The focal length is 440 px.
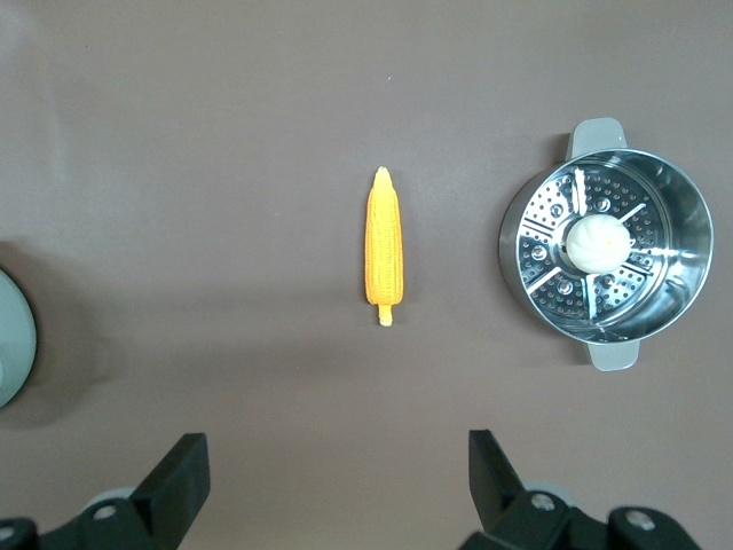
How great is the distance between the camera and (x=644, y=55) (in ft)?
1.878

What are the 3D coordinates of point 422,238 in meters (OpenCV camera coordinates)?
(0.072, -0.052, 0.606)

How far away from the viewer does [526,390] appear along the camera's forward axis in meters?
0.626

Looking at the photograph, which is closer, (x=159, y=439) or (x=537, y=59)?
(x=537, y=59)

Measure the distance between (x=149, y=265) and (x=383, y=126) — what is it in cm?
37.5

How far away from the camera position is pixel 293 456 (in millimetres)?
642

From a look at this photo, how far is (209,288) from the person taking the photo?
0.618m

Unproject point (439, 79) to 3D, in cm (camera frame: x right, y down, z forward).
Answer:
(9.2, -26.0, 58.1)

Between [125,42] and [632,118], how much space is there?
26.81 inches

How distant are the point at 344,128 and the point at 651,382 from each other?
1.818 feet

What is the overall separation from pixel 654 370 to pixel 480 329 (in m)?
0.254

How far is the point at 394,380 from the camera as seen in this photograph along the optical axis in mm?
628

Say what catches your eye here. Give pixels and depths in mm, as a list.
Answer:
- cob (386, 244): 569 mm

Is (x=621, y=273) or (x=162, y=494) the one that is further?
(x=621, y=273)

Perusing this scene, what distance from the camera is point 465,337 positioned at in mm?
619

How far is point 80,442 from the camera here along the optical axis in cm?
64.6

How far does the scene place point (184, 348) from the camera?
2.059ft

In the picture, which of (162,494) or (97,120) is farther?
(97,120)
